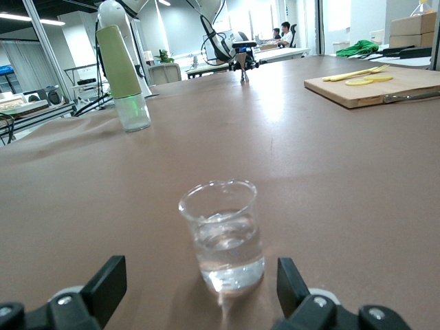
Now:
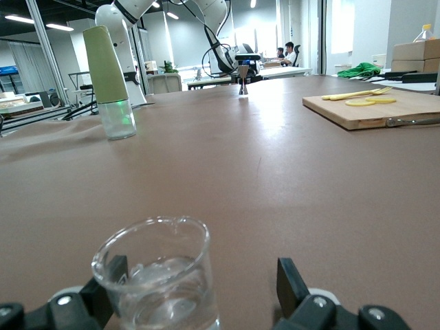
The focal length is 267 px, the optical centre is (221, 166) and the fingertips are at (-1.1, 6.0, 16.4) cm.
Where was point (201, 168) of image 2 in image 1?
[219, 150]
